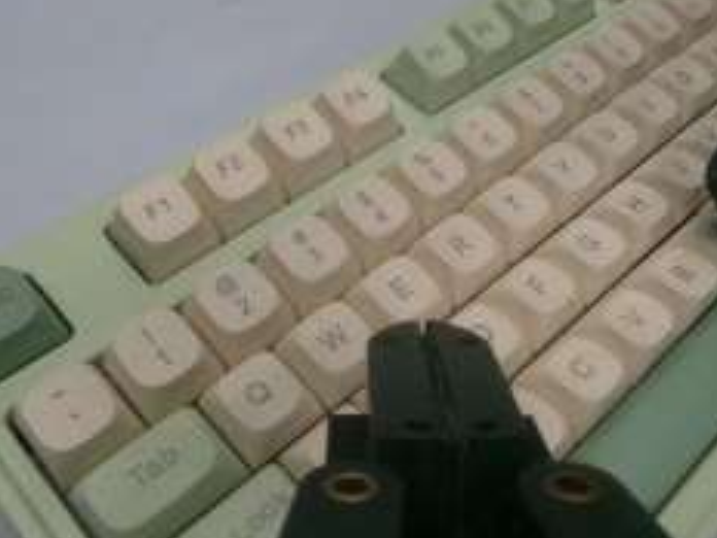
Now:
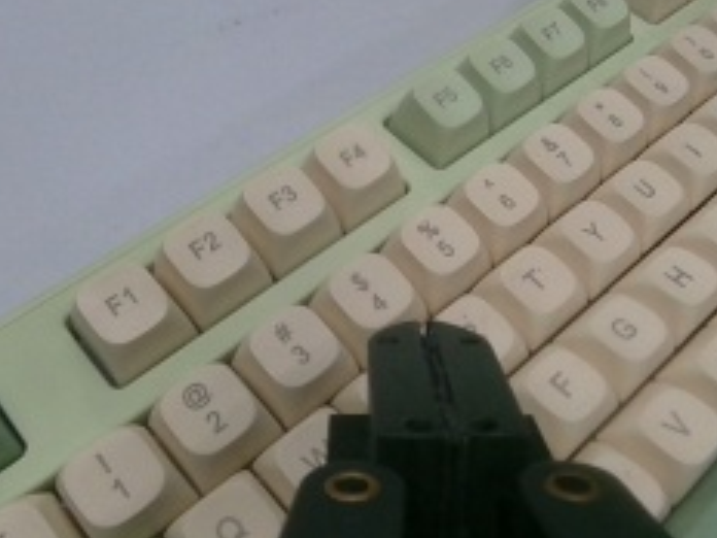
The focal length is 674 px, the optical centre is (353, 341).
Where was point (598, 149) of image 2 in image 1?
[566, 101]
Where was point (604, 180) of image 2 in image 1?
[572, 126]
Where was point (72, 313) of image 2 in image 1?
[113, 221]
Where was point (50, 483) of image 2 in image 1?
[98, 358]
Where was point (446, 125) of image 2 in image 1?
[436, 75]
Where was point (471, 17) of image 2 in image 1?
[452, 0]
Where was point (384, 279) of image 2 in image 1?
[386, 198]
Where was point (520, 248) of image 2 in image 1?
[501, 178]
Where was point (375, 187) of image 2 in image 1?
[375, 124]
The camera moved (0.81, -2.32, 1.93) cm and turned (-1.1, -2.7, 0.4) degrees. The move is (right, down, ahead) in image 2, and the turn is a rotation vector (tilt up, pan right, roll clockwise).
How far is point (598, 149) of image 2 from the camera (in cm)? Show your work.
Same point in image 1: (566, 101)
Lens distortion: small
Without the rotation = (566, 101) rotated by (1.1, 2.7, -0.4) degrees = (601, 81)
Shift in y = 81 - 149 = -68 px
Pixels from centre = 81 - 341 = -260 px
Depth = (focal length * move down - pixels from centre * move ahead) / shift = (674 * (-2.32) - (-260) * 1.93) / (-68) = (-1563.68 - (-501.8)) / (-68) = -1061.88 / (-68) = 15.6 cm
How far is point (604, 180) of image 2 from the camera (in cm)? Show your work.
Same point in image 1: (572, 126)
Lens distortion: small
Without the rotation = (572, 126) rotated by (1.1, 2.7, -0.4) degrees = (608, 106)
Shift in y = 106 - 180 = -74 px
Pixels from centre = 106 - 341 = -235 px
Depth = (focal length * move down - pixels from centre * move ahead) / shift = (674 * (-2.32) - (-235) * 1.93) / (-74) = (-1563.68 - (-453.55)) / (-74) = -1110.13 / (-74) = 15.0 cm
